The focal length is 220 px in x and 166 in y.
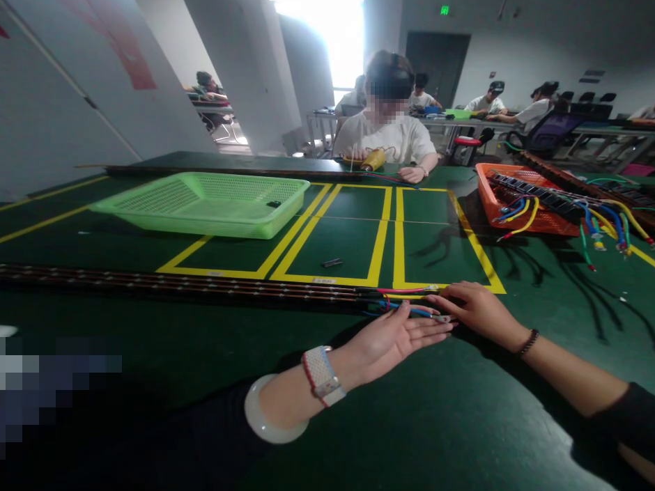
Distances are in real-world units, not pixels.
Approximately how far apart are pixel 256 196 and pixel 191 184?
0.519 ft

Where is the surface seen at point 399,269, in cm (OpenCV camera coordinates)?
(14.0, 6.2, 40.6)

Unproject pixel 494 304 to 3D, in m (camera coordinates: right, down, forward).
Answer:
(0.222, 0.107, 0.250)

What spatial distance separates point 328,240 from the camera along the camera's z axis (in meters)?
0.509

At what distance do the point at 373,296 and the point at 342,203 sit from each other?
43.5 cm

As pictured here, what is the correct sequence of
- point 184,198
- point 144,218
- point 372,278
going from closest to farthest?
point 372,278 < point 144,218 < point 184,198

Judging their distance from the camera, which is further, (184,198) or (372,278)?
(184,198)

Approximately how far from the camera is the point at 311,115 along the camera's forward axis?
8.154ft

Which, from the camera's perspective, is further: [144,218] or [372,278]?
[144,218]

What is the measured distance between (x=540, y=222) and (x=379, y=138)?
84.3 cm

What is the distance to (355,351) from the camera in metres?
0.238

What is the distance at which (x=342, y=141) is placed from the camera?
1043mm

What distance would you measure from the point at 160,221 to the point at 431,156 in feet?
3.101

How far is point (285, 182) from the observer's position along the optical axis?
0.638 metres

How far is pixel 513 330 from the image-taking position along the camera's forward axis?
22.9 cm

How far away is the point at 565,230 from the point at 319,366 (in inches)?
26.96

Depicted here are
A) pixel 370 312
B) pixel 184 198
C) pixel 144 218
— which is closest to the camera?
pixel 370 312

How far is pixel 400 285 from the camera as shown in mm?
368

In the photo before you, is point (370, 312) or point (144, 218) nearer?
point (370, 312)

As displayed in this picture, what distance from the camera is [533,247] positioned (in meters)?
0.402

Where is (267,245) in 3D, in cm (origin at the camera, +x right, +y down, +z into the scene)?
(-12.1, 0.1, 51.7)

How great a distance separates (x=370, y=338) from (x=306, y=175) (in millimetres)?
725

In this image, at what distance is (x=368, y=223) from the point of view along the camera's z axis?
0.549 metres
